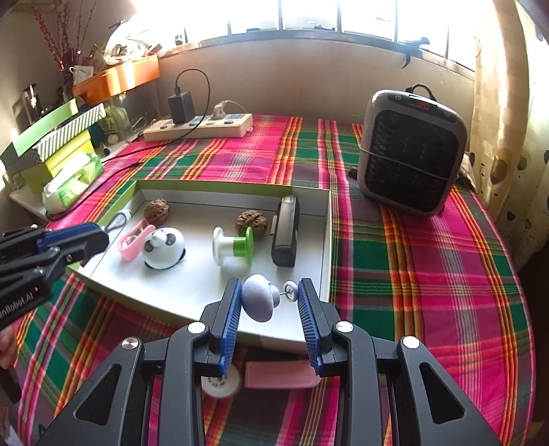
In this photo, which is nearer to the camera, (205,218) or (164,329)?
(164,329)

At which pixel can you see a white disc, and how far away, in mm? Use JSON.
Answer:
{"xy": [219, 384], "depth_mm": 110}

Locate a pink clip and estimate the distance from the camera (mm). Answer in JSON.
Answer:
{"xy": [132, 240], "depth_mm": 205}

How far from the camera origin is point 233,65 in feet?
1.570

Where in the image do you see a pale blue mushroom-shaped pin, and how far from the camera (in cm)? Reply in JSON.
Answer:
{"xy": [258, 303], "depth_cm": 10.4}

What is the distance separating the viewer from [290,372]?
113 millimetres

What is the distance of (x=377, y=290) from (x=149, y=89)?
0.722 m

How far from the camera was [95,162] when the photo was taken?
0.324m

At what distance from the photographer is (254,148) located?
1.195 feet

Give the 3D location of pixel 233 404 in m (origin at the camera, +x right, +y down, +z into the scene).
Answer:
(-0.027, 0.124, 0.114)

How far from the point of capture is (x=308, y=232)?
0.723 ft

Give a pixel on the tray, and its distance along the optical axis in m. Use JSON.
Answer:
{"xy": [232, 184], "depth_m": 0.230}

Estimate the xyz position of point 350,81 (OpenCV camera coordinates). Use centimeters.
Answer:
(18.3, -33.9, 43.9)

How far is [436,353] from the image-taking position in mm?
124

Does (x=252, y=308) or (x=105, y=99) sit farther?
(x=105, y=99)

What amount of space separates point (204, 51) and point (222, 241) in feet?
1.890

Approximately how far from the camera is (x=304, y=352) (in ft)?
0.435

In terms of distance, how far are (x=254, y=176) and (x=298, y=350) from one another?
0.229 metres

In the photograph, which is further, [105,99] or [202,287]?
[105,99]

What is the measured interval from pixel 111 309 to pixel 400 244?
296 millimetres

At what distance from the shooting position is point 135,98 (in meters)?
0.469

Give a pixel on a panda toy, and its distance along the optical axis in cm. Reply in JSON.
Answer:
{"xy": [165, 247], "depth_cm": 19.0}

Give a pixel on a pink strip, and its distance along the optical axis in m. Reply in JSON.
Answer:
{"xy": [279, 376], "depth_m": 0.112}
